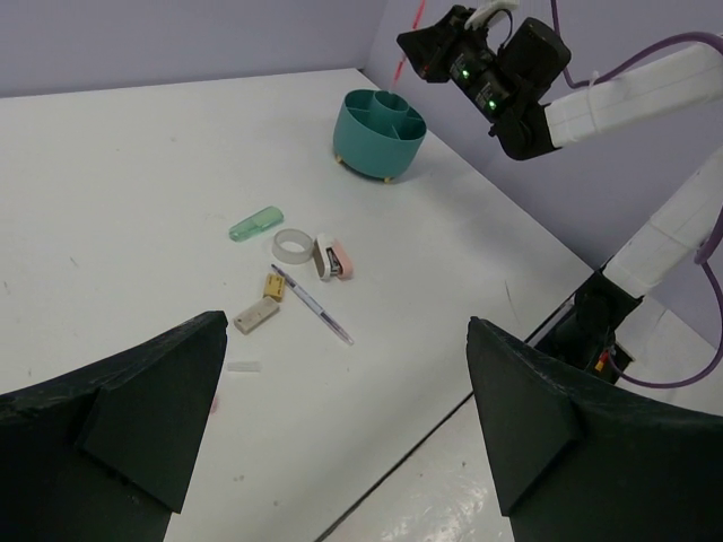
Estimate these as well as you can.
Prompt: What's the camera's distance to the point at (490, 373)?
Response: About 0.120 m.

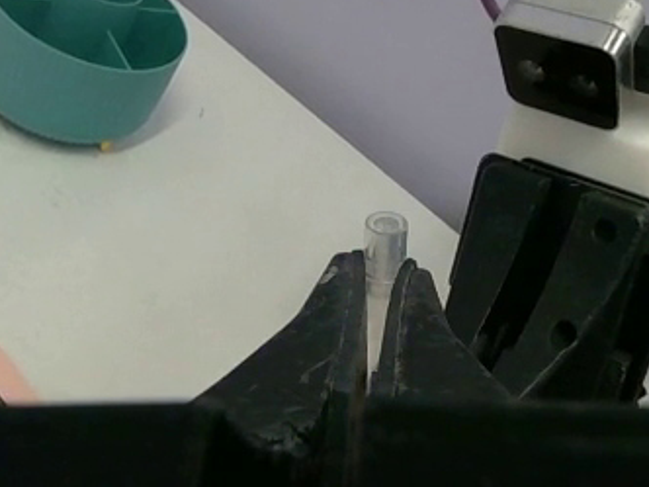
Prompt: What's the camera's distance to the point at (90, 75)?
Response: About 0.543 m.

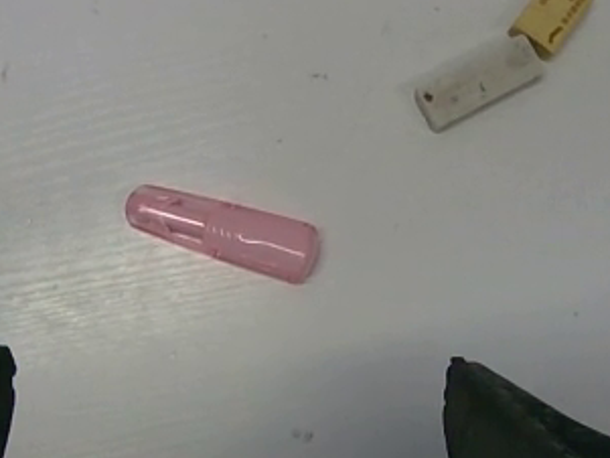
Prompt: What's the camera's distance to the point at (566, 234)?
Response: About 0.360 m.

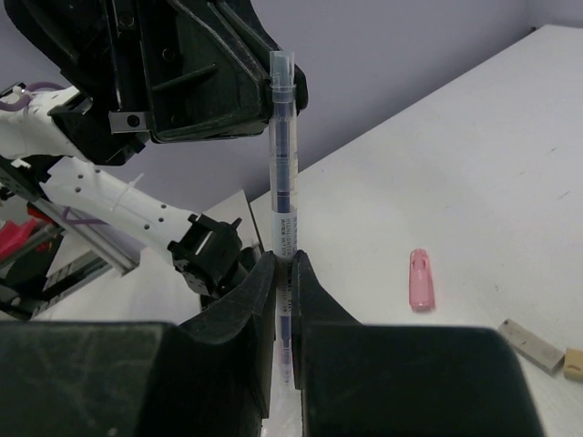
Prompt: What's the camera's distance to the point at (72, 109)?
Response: About 0.293 m.

